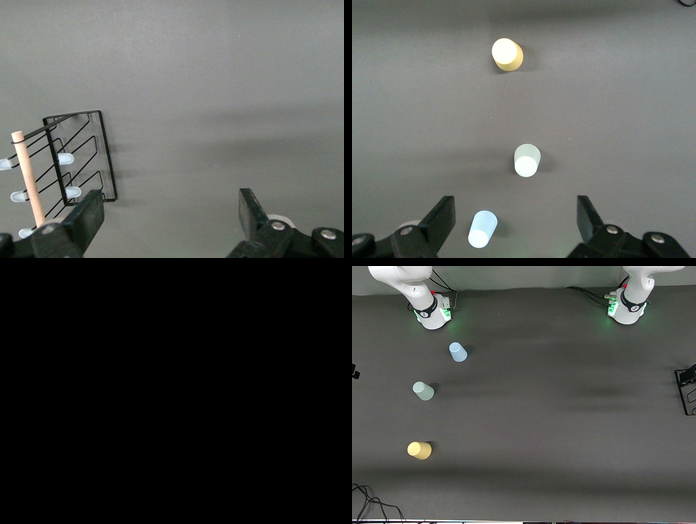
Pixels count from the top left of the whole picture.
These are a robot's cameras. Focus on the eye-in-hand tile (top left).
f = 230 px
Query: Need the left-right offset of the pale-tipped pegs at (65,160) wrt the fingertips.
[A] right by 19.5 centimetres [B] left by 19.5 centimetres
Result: [B]
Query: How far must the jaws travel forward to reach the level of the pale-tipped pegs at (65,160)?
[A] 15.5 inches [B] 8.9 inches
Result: [B]
